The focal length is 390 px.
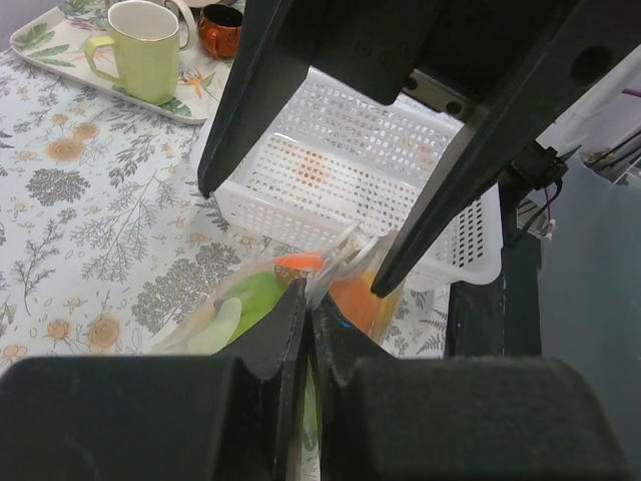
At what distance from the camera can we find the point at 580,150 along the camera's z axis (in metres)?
0.835

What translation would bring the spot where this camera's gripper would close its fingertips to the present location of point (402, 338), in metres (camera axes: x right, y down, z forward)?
(0.106, 0.091, 0.309)

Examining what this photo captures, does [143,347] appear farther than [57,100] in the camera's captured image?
No

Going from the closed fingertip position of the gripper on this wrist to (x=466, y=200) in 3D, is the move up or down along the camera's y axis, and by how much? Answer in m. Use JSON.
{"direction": "up", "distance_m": 0.030}

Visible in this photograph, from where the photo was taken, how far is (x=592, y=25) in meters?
0.092

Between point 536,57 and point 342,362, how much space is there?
0.089m

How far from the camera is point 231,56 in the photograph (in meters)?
0.653

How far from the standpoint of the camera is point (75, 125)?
1.660ft

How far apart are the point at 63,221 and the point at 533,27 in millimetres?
460

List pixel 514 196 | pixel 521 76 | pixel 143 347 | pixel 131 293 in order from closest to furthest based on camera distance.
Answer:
pixel 521 76, pixel 143 347, pixel 131 293, pixel 514 196

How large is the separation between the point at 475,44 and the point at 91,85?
0.570 m

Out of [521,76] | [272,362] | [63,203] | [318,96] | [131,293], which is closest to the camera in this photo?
[272,362]

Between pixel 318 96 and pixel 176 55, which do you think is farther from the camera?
pixel 318 96

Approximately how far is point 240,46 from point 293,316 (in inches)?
3.02

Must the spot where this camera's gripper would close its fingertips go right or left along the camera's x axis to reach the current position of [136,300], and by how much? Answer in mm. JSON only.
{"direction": "left", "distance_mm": 178}

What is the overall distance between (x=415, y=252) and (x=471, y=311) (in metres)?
0.439

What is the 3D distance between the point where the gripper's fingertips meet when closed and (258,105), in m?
0.069

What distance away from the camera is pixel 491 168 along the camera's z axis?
107 mm

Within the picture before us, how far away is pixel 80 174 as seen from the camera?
466 mm

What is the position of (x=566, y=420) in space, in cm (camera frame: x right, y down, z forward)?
(2.0, 1.4, 3.0)

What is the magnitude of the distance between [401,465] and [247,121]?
0.370 ft

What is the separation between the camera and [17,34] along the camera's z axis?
550 mm

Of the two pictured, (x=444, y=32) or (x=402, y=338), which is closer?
(x=444, y=32)

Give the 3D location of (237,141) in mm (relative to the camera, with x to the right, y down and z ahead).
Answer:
(-24, -33, 125)

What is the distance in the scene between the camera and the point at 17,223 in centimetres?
41.1

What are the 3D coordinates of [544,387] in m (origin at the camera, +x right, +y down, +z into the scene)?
(0.019, 0.012, 0.032)

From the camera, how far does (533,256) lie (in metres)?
0.604
